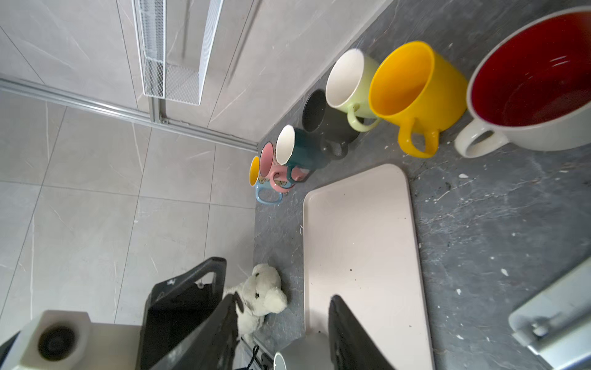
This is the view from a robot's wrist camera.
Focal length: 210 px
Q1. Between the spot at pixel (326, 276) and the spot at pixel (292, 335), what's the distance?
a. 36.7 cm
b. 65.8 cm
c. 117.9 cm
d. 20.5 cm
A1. d. 20.5 cm

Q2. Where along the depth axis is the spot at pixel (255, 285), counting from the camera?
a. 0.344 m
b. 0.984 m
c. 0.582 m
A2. c. 0.582 m

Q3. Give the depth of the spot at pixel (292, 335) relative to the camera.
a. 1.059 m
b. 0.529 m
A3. b. 0.529 m

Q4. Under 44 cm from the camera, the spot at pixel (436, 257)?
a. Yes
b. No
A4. a. Yes

